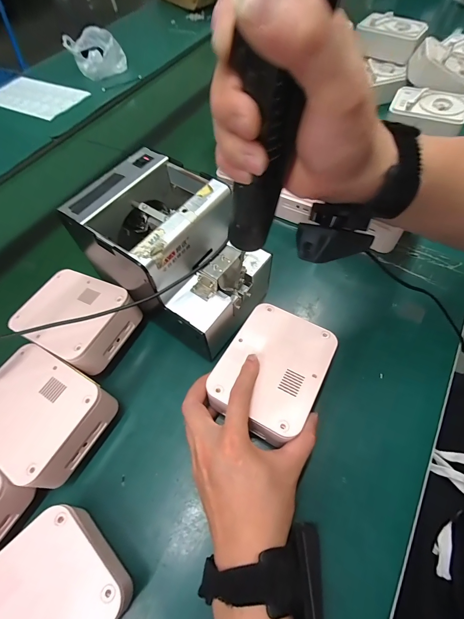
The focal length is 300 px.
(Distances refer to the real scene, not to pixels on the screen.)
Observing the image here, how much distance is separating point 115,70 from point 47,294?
77.7 centimetres

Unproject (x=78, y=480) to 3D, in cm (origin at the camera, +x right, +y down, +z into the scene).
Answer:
(-15.2, 16.9, 29.5)

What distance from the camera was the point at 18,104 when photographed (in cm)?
78.2

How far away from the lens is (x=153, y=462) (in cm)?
31.0

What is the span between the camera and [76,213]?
283mm

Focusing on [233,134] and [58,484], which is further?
[58,484]

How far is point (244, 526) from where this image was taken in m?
0.21

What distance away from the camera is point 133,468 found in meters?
0.31

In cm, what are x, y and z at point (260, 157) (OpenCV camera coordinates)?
(1.6, -8.5, 16.7)

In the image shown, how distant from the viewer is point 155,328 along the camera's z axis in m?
0.38

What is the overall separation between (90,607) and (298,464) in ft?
0.61

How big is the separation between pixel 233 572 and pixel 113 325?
25.0 cm

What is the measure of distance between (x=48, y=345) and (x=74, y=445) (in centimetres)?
11.0

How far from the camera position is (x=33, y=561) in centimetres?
23.0

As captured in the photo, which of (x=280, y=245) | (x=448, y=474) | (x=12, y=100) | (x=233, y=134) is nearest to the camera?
(x=233, y=134)

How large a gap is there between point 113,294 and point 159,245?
117 mm

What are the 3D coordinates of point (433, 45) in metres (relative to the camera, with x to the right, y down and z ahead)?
(0.383, -0.501, 0.564)

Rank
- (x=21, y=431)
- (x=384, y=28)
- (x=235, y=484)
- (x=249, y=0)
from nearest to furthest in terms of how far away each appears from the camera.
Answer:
(x=249, y=0)
(x=235, y=484)
(x=21, y=431)
(x=384, y=28)

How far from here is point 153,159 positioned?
32.0 centimetres

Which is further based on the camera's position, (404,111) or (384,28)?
(384,28)

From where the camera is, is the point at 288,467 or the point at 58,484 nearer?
the point at 288,467

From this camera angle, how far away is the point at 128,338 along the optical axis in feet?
1.18

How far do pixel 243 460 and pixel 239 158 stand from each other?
0.21 m
